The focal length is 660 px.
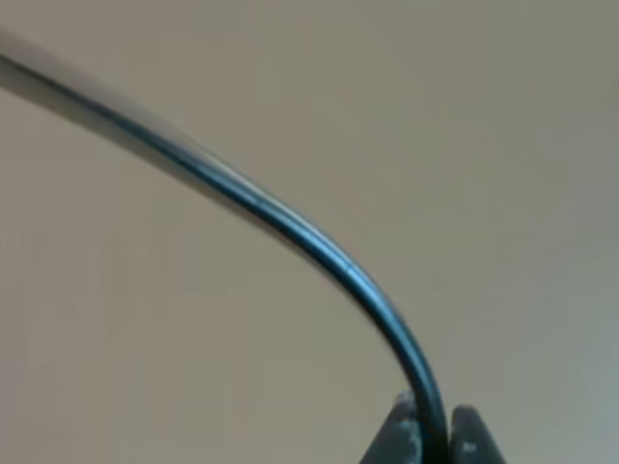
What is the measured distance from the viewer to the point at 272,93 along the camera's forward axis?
0.397 metres

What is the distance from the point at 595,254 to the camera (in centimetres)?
46.8

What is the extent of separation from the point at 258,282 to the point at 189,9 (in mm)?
200

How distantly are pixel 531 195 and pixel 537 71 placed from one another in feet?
0.308

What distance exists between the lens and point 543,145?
41.3 cm

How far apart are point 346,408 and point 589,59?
14.03 inches

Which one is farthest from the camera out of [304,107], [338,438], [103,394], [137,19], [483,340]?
[338,438]

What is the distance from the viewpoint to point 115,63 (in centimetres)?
38.8

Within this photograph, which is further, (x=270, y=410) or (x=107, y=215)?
(x=270, y=410)

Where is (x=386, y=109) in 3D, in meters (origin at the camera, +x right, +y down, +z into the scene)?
(0.048, -0.076, 0.401)

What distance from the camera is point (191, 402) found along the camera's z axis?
1.859 feet

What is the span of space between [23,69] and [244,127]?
0.122 metres

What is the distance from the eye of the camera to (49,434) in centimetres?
58.8

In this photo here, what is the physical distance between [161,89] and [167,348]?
21.6cm

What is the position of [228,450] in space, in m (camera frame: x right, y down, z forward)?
(-0.068, 0.192, 0.606)

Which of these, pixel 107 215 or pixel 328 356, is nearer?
pixel 107 215

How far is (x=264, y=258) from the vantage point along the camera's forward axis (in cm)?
47.5

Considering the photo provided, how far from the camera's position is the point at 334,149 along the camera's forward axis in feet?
1.372

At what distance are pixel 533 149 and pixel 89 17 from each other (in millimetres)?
275

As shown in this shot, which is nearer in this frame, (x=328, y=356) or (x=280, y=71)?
(x=280, y=71)

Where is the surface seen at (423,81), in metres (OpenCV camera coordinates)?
(0.069, -0.092, 0.390)

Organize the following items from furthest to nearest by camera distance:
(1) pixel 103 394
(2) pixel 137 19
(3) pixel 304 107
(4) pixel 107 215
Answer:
(1) pixel 103 394 > (4) pixel 107 215 > (3) pixel 304 107 > (2) pixel 137 19

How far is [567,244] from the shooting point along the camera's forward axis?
0.462 m
